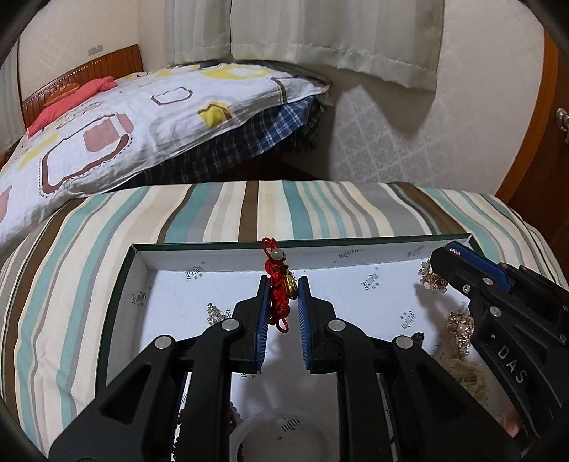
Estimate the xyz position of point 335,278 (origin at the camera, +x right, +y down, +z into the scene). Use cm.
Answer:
(4.2, 4.1, 17.6)

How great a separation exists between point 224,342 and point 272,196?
0.208 metres

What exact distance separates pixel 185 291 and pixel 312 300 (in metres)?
0.113

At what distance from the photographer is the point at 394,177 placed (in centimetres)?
74.2

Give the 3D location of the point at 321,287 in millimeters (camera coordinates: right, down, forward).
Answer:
(30, 47, 170)

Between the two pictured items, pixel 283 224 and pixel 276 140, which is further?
pixel 276 140

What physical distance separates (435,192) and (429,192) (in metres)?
0.021

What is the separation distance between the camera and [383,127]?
2.141 ft

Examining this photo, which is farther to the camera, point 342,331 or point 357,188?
point 357,188

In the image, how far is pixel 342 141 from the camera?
2.647 ft

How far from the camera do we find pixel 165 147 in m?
0.399

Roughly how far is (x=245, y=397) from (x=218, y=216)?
0.167 metres

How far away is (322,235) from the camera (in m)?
0.200

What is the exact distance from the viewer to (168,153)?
406mm

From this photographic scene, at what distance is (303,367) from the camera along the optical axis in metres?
0.127

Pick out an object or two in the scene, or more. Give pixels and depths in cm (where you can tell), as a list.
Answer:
- shallow white-lined box (185,249): 15.4 cm
- striped cloth (107,231): 19.4 cm
- gold chain (432,279)
- bed (125,117): 38.4 cm
- clear bangle (281,430)
- red knotted cord charm (276,281)

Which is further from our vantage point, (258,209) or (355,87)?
(355,87)

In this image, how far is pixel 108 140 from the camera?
0.337 metres
